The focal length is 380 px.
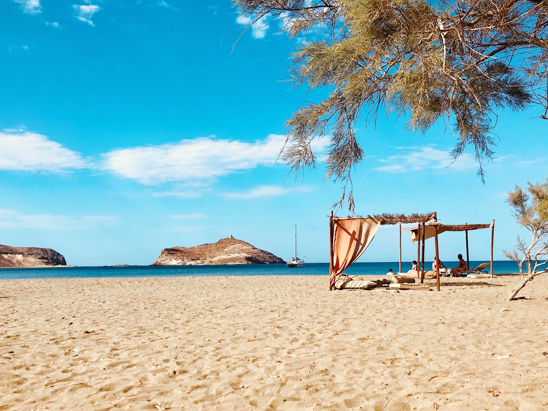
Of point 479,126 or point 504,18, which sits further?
point 479,126

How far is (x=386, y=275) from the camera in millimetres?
15655

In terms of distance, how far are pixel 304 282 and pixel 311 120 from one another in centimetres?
1282

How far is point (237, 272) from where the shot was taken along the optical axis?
50075 mm

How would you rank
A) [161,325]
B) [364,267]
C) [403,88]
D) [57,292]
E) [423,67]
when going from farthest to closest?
[364,267]
[57,292]
[161,325]
[403,88]
[423,67]

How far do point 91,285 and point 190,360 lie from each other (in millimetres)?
13949

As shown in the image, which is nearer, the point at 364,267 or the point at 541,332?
the point at 541,332

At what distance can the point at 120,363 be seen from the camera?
415 centimetres

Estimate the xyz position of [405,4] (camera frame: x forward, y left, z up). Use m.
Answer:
(3.78, -1.32, 2.02)

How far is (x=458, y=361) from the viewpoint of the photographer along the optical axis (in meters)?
4.01

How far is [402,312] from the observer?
23.4 feet

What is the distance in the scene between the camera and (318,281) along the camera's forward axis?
54.2 feet

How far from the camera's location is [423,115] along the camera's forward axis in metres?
5.11

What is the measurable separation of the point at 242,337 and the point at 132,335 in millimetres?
1623

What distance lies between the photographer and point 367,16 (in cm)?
363

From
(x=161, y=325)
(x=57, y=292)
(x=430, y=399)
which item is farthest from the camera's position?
(x=57, y=292)

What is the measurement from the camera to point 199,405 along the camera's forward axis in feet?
9.90

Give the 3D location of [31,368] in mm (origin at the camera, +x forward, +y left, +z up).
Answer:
(4035, 2507, -1683)

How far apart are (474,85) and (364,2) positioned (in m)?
1.96

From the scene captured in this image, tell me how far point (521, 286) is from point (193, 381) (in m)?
7.41

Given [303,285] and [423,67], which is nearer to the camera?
[423,67]

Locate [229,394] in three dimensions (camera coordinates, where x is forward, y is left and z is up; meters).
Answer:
(3.21, 0.37, -1.59)

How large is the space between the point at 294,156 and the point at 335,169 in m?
0.65
